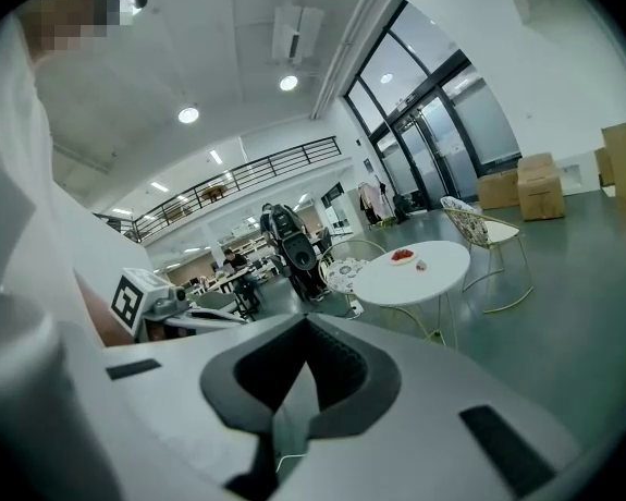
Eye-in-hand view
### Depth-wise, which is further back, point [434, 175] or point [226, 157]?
point [226, 157]

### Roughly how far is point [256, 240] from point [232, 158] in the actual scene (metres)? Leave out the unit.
2.79

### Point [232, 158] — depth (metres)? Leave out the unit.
4.49

